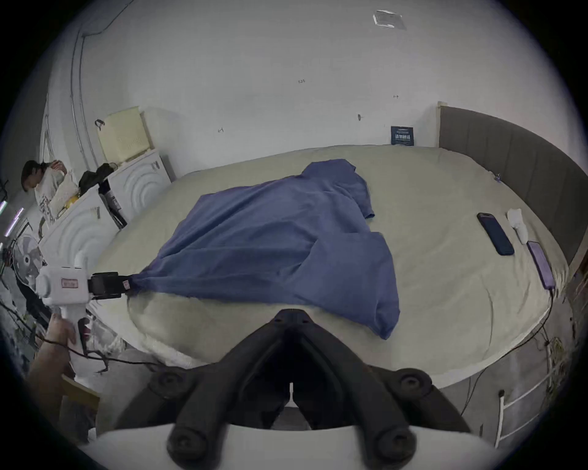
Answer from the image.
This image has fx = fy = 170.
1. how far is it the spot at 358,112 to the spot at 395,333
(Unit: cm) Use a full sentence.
In the real scene, the spot at 358,112 and the spot at 395,333 are separated by 120.2 cm, point to point.
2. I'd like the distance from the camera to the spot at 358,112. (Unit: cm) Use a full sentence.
The depth at the spot at 358,112 is 89.5 cm.
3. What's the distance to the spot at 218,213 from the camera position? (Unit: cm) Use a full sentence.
The spot at 218,213 lies at roughly 47.6 cm from the camera.
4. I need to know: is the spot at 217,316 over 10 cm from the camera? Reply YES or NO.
YES
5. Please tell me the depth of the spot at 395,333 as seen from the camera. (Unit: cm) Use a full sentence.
The depth at the spot at 395,333 is 18.3 cm.
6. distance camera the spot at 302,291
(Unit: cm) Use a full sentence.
The camera sees the spot at 302,291 at a depth of 24.8 cm.
